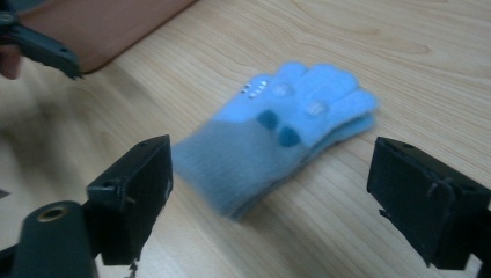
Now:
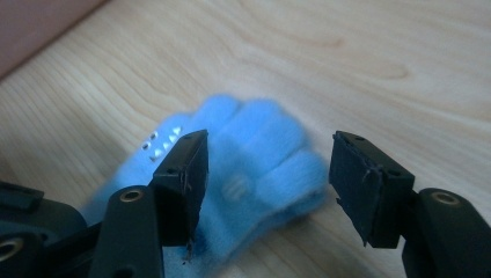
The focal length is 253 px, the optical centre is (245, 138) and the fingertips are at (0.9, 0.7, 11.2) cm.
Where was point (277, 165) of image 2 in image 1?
[340, 98]
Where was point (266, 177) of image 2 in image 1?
[334, 105]
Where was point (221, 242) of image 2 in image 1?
[308, 135]
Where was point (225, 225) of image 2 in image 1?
[310, 126]
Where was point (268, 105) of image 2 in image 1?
[329, 67]
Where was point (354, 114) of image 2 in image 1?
[390, 76]
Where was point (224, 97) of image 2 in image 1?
[296, 64]
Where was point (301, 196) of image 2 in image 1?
[361, 113]
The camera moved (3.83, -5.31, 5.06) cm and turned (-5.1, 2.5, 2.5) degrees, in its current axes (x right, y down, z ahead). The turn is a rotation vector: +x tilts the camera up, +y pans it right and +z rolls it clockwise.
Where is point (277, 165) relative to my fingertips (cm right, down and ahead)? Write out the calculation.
Same point in image 1: (340, 98)
Lens distortion: small
Corrected for the turn = (340, 98) rotated by (5.1, -2.5, -2.5) degrees = (327, 71)
Disparity in y = 71 - 165 = -94 px
Pixels from centre = 71 - 138 = -67 px
Depth = (focal length × move down - pixels from centre × move ahead) / disparity = (253 × (-5.31) - (-67) × 5.06) / (-94) = (-1343.43 - (-339.02)) / (-94) = -1004.41 / (-94) = 10.7 cm
Right of the camera = (x - centre x) × depth / focal length = (277 - 245) × 10.7 / 253 = 1.4 cm
Down from the camera = (y - centre y) × depth / focal length = (165 - 138) × 10.7 / 253 = 1.1 cm
Offset = (right, down, depth) - fingertips = (1.4, 1.1, 10.7) - (0.9, 0.7, 11.2) = (0.5, 0.4, -0.5) cm
Is that point where the fingertips would close? yes
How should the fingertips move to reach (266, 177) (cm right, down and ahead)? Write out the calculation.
Same point in image 1: (334, 105)
Lens distortion: small
Corrected for the turn = (334, 105) rotated by (5.1, -2.5, -2.5) degrees = (321, 79)
Disparity in y = 79 - 177 = -98 px
Pixels from centre = 79 - 138 = -59 px
Depth = (focal length × move down - pixels from centre × move ahead) / disparity = (253 × (-5.31) - (-59) × 5.06) / (-98) = (-1343.43 - (-298.54)) / (-98) = -1044.89 / (-98) = 10.7 cm
Right of the camera = (x - centre x) × depth / focal length = (266 - 245) × 10.7 / 253 = 0.9 cm
Down from the camera = (y - centre y) × depth / focal length = (177 - 138) × 10.7 / 253 = 1.6 cm
Offset = (right, down, depth) - fingertips = (0.9, 1.6, 10.7) - (0.9, 0.7, 11.2) = (0.0, 0.9, -0.5) cm
Is that point where the fingertips would close? yes
